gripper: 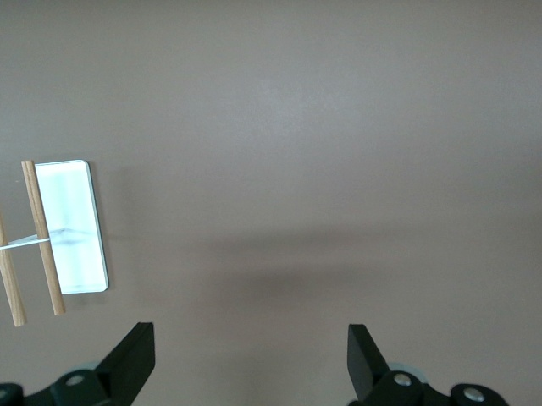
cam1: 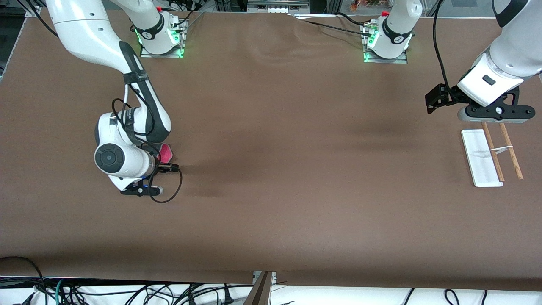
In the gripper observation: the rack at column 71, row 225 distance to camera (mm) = 582
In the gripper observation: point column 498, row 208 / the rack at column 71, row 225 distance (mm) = 736
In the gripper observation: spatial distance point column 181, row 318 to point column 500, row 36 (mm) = 709
